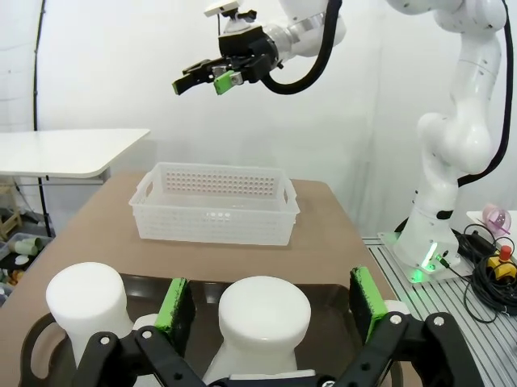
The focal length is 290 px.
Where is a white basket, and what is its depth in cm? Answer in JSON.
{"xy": [245, 191], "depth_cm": 67.0}
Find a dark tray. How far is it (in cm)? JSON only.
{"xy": [331, 344], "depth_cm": 31.9}
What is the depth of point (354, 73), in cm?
127.1
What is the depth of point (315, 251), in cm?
50.6
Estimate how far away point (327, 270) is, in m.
0.46
